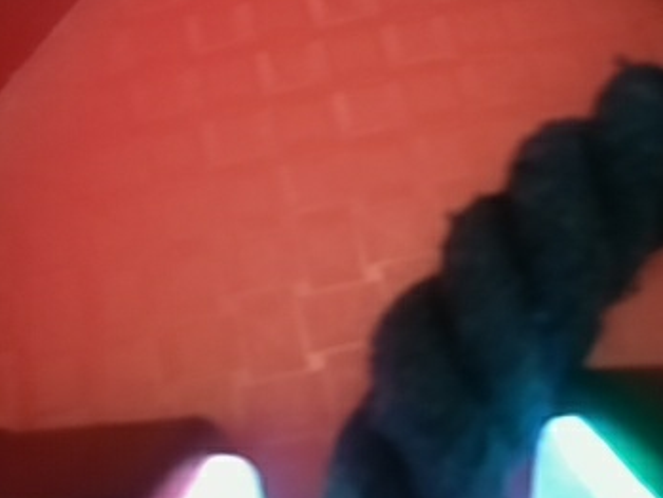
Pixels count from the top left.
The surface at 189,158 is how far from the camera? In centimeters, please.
7.5
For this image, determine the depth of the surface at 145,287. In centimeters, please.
7.2
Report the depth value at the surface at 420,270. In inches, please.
2.8
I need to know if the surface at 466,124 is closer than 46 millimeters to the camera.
No
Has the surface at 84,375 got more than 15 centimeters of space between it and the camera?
No
